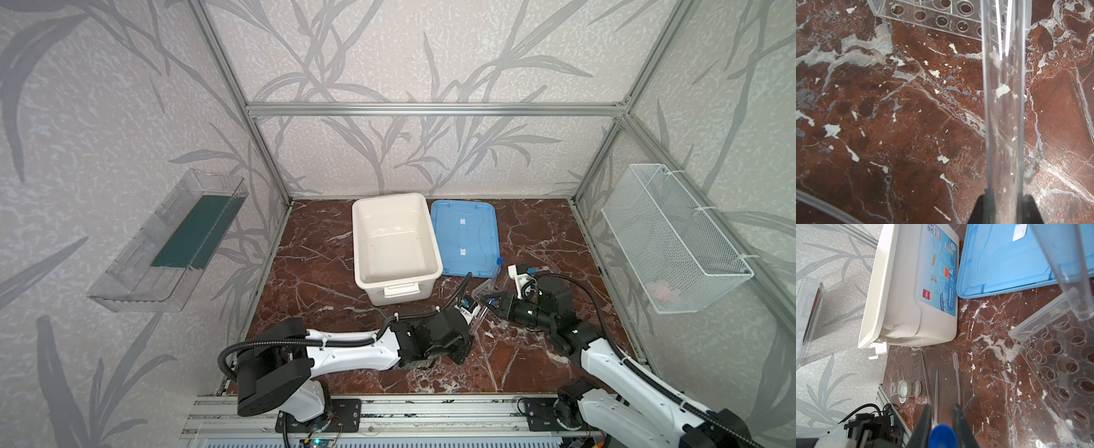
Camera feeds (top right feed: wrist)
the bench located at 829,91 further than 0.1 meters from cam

Yes.

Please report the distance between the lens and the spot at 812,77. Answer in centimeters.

Looks like 20.0 centimeters.

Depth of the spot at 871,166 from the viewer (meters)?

Around 0.188 meters.

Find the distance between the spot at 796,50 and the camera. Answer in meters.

0.204 meters from the camera.

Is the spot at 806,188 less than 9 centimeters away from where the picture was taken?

No.

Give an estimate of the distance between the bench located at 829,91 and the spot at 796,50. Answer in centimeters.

About 4.0 centimeters, straight-line.

